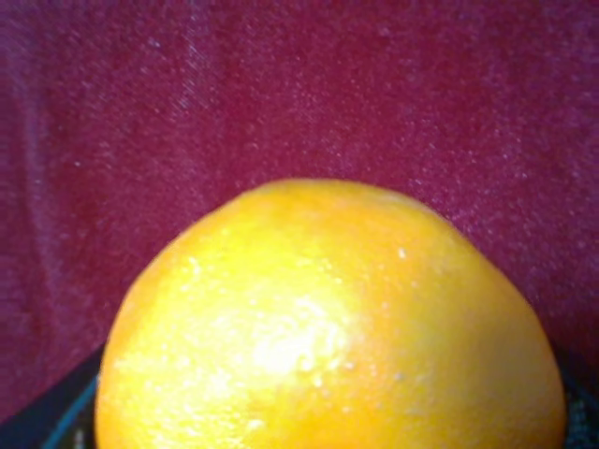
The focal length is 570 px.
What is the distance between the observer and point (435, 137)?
163 mm

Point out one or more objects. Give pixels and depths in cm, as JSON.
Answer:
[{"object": "orange", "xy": [328, 319], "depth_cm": 7.1}]

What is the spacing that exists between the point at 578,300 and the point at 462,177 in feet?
0.165

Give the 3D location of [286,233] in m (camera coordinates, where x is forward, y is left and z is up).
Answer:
(0.078, 0.002, -0.001)

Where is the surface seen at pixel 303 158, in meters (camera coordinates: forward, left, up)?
(0.166, -0.001, 0.019)

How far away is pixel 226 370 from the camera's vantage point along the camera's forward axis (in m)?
0.070

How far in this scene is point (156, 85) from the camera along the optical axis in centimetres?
16.5

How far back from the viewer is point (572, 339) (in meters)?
0.170

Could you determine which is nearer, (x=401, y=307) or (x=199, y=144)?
(x=401, y=307)

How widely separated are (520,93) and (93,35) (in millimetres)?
121

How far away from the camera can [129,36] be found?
16.3 centimetres

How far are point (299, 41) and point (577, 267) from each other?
0.338 ft

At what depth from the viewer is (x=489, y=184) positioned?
0.165m

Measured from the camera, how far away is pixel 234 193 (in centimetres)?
16.9

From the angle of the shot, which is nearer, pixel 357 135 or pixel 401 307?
pixel 401 307

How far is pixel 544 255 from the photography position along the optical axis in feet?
0.547
